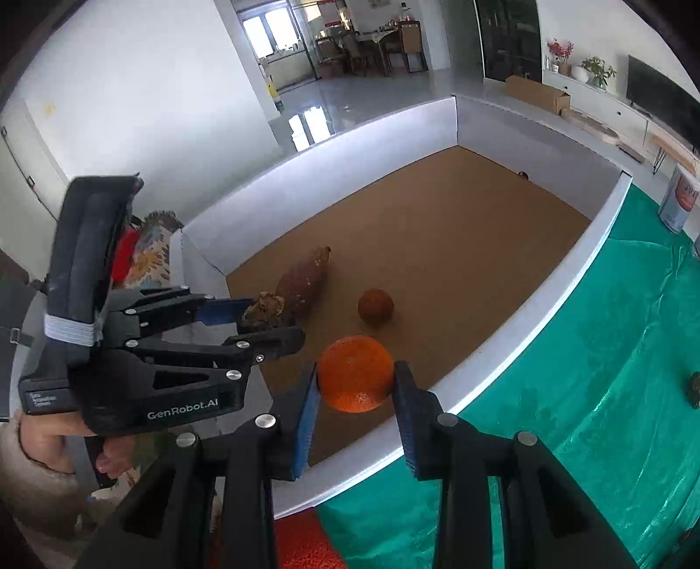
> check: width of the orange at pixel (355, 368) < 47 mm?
Yes.
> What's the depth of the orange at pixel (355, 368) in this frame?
Around 0.106 m.
